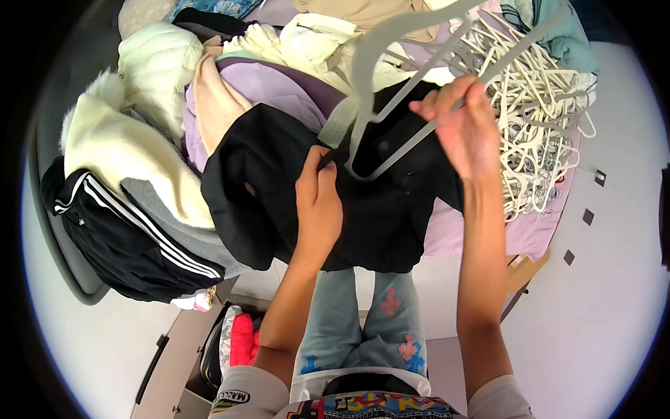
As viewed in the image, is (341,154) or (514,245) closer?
(341,154)

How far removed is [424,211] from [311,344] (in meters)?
0.479

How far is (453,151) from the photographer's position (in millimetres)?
234

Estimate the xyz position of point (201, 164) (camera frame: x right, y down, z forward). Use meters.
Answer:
(-0.308, -0.111, 0.364)

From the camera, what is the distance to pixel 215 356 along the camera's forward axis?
1182 millimetres

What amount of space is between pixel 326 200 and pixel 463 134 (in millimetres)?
179

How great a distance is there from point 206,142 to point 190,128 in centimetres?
6.1

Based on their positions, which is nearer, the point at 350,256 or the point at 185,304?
the point at 350,256

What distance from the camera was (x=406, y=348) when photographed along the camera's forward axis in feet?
1.518

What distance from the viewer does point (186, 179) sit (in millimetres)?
350

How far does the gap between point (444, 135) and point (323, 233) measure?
0.616ft

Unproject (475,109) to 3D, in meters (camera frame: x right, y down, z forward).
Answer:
(0.130, -0.110, 0.172)

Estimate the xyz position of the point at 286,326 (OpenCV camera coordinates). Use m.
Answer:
(-0.097, 0.169, 0.294)

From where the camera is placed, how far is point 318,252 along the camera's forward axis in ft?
0.835

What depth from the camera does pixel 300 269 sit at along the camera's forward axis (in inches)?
10.35

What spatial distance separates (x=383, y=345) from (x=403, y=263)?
238 mm

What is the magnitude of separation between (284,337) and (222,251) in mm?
345

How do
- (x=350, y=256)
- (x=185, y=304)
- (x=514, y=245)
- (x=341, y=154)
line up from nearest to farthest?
1. (x=341, y=154)
2. (x=350, y=256)
3. (x=514, y=245)
4. (x=185, y=304)

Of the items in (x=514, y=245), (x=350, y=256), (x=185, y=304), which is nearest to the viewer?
(x=350, y=256)

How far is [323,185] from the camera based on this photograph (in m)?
0.234

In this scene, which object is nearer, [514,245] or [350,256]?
[350,256]

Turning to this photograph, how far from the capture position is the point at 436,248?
77.0 centimetres

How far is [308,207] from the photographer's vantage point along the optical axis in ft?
0.788
